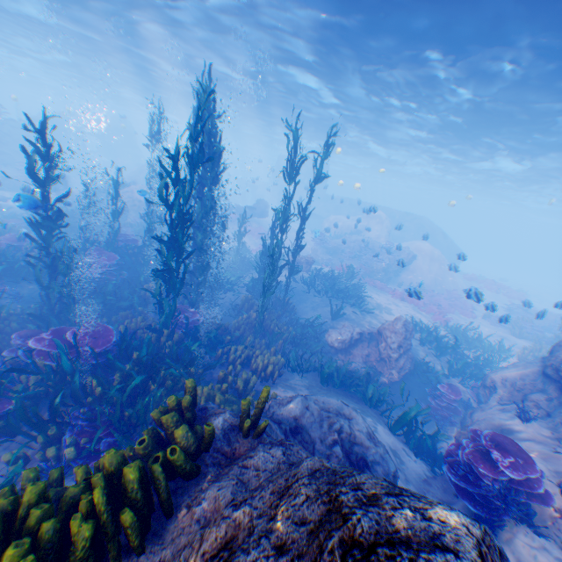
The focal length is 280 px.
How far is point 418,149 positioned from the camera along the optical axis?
1158 inches

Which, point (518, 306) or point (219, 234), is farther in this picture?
point (518, 306)

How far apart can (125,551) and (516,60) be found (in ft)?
59.1

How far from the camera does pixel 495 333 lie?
19.1 metres

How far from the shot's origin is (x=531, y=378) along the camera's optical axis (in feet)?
30.5

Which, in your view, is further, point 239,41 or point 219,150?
point 239,41

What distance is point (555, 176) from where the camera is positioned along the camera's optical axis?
26828 millimetres

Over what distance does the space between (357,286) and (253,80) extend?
17.0 m

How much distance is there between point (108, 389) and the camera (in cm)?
630

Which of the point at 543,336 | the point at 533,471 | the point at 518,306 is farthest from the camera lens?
the point at 518,306

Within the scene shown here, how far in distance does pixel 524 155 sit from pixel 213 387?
29.8 m

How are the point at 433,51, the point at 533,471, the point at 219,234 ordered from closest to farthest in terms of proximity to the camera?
the point at 533,471
the point at 219,234
the point at 433,51

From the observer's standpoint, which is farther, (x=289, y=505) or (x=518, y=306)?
(x=518, y=306)

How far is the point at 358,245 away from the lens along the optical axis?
82.2 feet

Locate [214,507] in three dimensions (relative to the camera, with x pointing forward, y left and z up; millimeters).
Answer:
(2506, 591, -2016)

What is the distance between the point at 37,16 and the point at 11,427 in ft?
88.3

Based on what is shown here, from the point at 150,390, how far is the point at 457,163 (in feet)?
122

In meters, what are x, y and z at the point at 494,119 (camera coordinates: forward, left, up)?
(17.55, -13.35, 10.06)

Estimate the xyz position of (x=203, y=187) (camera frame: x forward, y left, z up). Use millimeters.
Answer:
(9914, 2742, 3300)

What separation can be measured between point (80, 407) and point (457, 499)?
26.4 feet

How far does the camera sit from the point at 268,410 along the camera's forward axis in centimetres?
604

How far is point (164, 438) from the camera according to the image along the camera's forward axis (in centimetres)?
370

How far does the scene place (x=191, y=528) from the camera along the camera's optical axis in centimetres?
240
